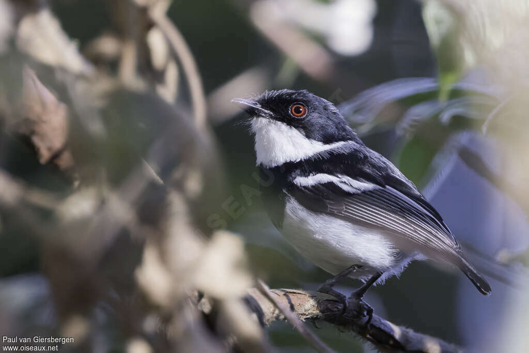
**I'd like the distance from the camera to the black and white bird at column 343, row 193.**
roughly 23.0 cm

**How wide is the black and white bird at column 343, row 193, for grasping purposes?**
roughly 3.7 cm

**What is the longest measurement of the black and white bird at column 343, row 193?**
roughly 9.6 cm

